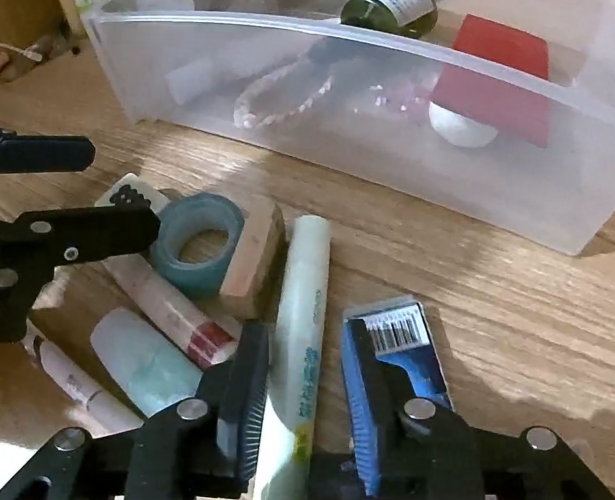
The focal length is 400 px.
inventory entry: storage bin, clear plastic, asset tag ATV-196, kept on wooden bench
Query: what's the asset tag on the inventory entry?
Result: it's ATV-196
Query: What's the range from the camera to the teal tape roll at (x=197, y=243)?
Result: It's about 0.166m away.
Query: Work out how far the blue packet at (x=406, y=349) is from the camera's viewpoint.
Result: Roughly 0.128m.
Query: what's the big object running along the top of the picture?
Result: it's a clear plastic storage bin with a few things inside.
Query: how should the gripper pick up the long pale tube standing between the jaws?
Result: close the jaws gently on its sides so it doesn't get squashed or slip.
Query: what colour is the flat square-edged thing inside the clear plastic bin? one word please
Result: red
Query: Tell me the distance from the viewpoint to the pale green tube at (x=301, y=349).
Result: It's 0.121m away.
